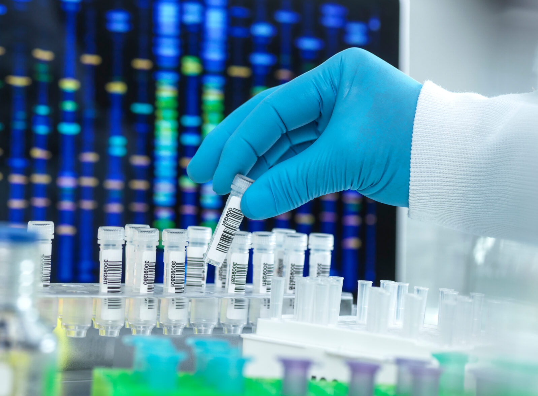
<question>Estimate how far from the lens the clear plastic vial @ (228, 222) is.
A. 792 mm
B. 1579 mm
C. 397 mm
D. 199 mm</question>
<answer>C. 397 mm</answer>
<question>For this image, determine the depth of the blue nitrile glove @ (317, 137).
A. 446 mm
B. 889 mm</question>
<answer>A. 446 mm</answer>
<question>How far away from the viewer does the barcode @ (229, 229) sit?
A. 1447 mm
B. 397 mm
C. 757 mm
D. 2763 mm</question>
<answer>B. 397 mm</answer>
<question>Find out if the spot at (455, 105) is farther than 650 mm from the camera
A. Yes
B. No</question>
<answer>B. No</answer>
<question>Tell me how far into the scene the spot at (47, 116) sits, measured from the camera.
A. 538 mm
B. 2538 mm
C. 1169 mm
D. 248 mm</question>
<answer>A. 538 mm</answer>
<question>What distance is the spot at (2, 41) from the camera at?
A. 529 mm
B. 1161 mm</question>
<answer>A. 529 mm</answer>
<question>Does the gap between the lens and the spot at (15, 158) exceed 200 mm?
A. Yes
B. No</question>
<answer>A. Yes</answer>
